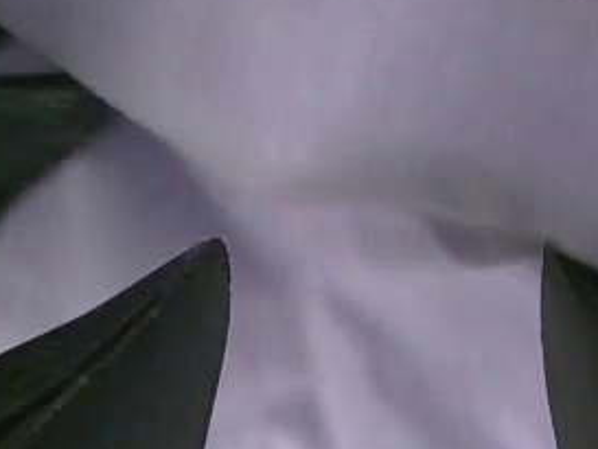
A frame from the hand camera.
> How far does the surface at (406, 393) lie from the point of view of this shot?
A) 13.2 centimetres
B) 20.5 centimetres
B)
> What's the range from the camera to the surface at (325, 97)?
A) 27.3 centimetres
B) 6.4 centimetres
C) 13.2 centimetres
C)
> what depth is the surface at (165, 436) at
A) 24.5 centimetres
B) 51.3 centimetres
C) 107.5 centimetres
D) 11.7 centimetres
D)
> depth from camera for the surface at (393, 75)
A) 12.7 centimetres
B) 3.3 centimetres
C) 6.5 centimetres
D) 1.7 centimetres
A)
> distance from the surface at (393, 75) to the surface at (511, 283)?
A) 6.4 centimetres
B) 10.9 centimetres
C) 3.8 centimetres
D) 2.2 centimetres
A)
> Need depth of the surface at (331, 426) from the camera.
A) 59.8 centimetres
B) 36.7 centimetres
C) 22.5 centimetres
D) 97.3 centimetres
C)
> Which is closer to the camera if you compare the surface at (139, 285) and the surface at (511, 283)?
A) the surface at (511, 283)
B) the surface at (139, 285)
B)
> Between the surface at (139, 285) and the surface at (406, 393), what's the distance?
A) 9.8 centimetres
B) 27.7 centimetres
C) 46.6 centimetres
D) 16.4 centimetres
A)
